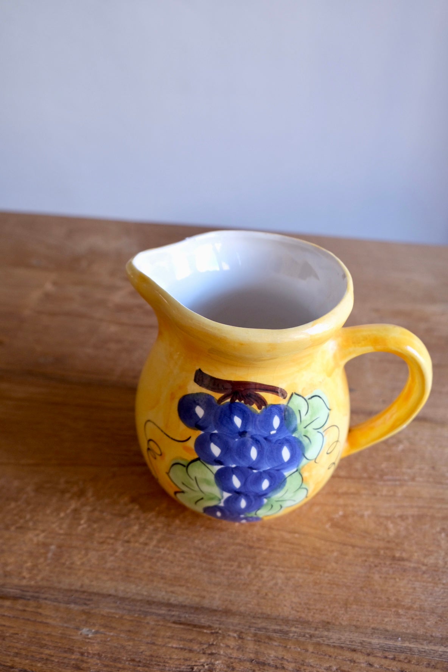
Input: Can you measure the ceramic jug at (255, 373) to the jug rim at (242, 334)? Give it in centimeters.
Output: 3.4 centimeters.
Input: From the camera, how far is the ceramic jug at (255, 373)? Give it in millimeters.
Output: 424 millimeters.
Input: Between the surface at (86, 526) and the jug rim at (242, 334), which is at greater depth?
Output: The surface at (86, 526).
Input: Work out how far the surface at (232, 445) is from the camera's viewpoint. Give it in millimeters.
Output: 431 millimeters.
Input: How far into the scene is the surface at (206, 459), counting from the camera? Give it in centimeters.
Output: 43.9 centimeters.
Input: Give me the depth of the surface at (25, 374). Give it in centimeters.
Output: 60.3 centimeters.
